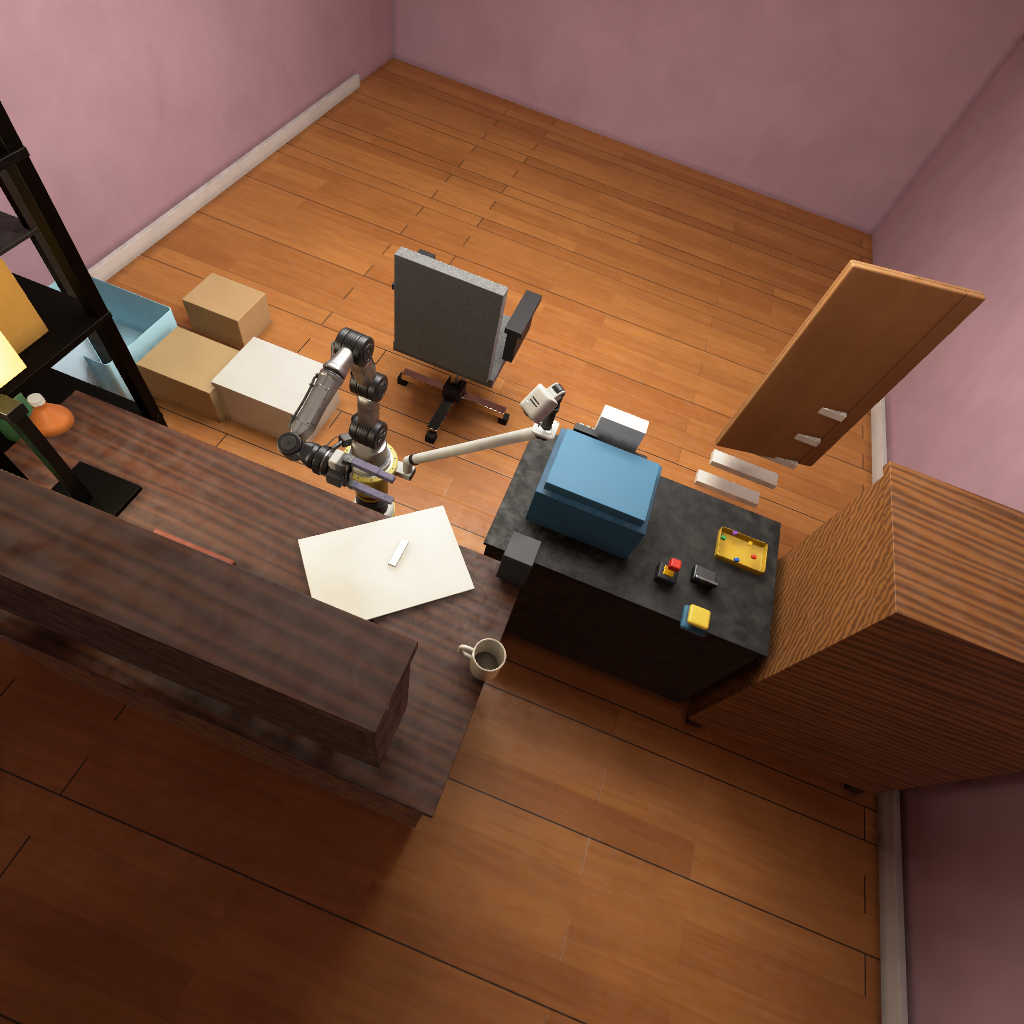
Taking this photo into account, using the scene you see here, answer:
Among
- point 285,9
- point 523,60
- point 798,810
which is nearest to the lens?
point 798,810

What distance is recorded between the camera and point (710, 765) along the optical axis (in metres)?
2.386

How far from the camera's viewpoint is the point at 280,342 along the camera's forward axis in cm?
319.1

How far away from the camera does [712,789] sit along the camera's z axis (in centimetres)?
233.6

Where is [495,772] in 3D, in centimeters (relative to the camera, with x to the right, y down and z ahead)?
(-6.4, 101.6, 222.8)

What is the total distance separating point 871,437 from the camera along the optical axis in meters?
3.636

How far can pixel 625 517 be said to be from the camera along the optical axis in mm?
1836

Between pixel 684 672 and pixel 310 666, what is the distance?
1.720 meters

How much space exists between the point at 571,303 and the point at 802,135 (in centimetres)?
271.4

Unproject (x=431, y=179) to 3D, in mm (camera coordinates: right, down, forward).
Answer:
(-605, -2499, 4294)

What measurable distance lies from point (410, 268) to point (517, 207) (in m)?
2.476

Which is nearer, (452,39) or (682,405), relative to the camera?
(682,405)

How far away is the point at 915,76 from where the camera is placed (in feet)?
13.640

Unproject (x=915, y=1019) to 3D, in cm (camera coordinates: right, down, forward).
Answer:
(137.6, 173.1, 194.9)

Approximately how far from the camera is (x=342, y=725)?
932 millimetres

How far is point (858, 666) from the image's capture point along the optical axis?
1652 millimetres

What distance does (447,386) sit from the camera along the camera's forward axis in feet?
9.997

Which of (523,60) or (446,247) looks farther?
(523,60)

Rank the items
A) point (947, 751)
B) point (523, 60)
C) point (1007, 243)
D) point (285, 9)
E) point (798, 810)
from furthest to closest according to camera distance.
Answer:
point (523, 60) > point (285, 9) > point (1007, 243) > point (798, 810) > point (947, 751)

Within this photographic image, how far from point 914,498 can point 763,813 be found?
1.460 m

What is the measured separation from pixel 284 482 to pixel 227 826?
1.290 meters

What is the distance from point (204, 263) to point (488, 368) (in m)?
2.117
